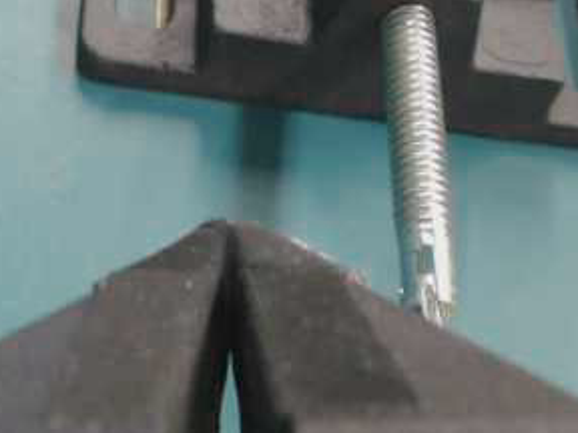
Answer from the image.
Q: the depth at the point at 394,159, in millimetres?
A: About 305 millimetres.
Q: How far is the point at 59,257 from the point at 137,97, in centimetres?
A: About 5.8 centimetres apart.
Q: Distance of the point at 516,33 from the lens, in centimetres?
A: 35.9 centimetres or so.
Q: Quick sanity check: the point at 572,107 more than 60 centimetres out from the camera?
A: no
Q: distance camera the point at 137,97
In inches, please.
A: Approximately 13.7 inches.
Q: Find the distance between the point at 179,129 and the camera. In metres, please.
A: Estimated at 0.346 metres.
